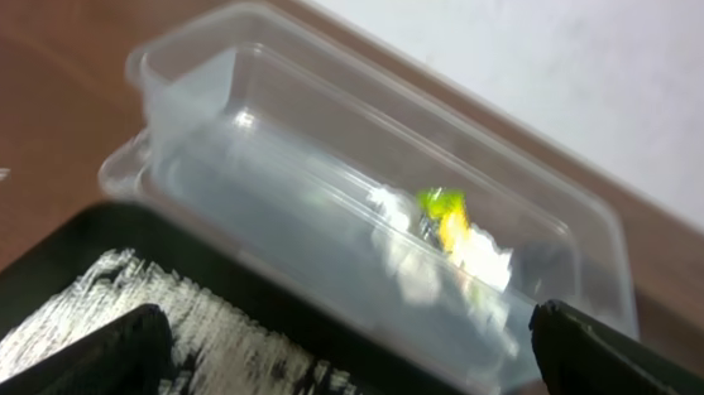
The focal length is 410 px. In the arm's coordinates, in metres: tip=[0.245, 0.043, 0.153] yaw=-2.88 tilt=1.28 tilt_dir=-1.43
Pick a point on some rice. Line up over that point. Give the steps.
Rice: at (214, 332)
Where the gripper would land: below the picture
Offset right in the picture: about -0.017 m
Offset up in the picture: about 0.065 m
Picture right, in the arm's axes = (cos(yaw), sin(yaw)) = (cos(-2.88), sin(-2.88)) = (-0.966, -0.259)
Picture up, in the arm's axes = (-sin(yaw), cos(yaw)) = (0.259, -0.966)
Move = offset right * picture right + offset up * picture up = -0.017 * (-0.966, -0.259) + 0.065 * (0.259, -0.966) = (0.033, -0.058) m
Goal = tip + move = (0.245, 0.043) + (0.033, -0.058) = (0.278, -0.015) m
Distance to move = sqrt(0.033^2 + (-0.058)^2) = 0.067 m
Lined up before the move (within 0.02 m)? 0.067 >= 0.02, so no
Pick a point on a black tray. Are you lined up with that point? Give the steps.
Black tray: at (17, 318)
Where the gripper would land: below the picture
Offset right in the picture: about -0.111 m
Offset up in the picture: about 0.052 m
Picture right, in the arm's axes = (cos(yaw), sin(yaw)) = (cos(-2.88), sin(-2.88)) = (-0.966, -0.259)
Picture up, in the arm's axes = (-sin(yaw), cos(yaw)) = (0.259, -0.966)
Move = offset right * picture right + offset up * picture up = -0.111 * (-0.966, -0.259) + 0.052 * (0.259, -0.966) = (0.121, -0.021) m
Goal = tip + move = (0.245, 0.043) + (0.121, -0.021) = (0.366, 0.022) m
Distance to move = sqrt(0.121^2 + (-0.021)^2) = 0.123 m
Lined up (within 0.02 m)? 0.123 >= 0.02, so no
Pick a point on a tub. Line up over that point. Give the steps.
Tub: at (319, 116)
Where the gripper would land: below the picture
Offset right in the picture: about 0.022 m
Offset up in the picture: about 0.244 m
Picture right, in the arm's axes = (cos(yaw), sin(yaw)) = (cos(-2.88), sin(-2.88)) = (-0.966, -0.259)
Picture up, in the arm's axes = (-sin(yaw), cos(yaw)) = (0.259, -0.966)
Move = offset right * picture right + offset up * picture up = 0.022 * (-0.966, -0.259) + 0.244 * (0.259, -0.966) = (0.042, -0.241) m
Goal = tip + move = (0.245, 0.043) + (0.042, -0.241) = (0.287, -0.198) m
Distance to move = sqrt(0.042^2 + (-0.241)^2) = 0.245 m
Lined up before the move (within 0.02 m)? 0.245 >= 0.02, so no
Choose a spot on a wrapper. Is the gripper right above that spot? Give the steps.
Wrapper: at (443, 210)
Where the gripper would land: below the picture
Offset right in the picture: about 0.115 m
Offset up in the picture: about 0.154 m
Picture right, in the arm's axes = (cos(yaw), sin(yaw)) = (cos(-2.88), sin(-2.88)) = (-0.966, -0.259)
Picture up, in the arm's axes = (-sin(yaw), cos(yaw)) = (0.259, -0.966)
Move = offset right * picture right + offset up * picture up = 0.115 * (-0.966, -0.259) + 0.154 * (0.259, -0.966) = (-0.071, -0.179) m
Goal = tip + move = (0.245, 0.043) + (-0.071, -0.179) = (0.174, -0.136) m
Distance to move = sqrt((-0.071)^2 + (-0.179)^2) = 0.193 m
Lined up (within 0.02 m)? 0.193 >= 0.02, so no
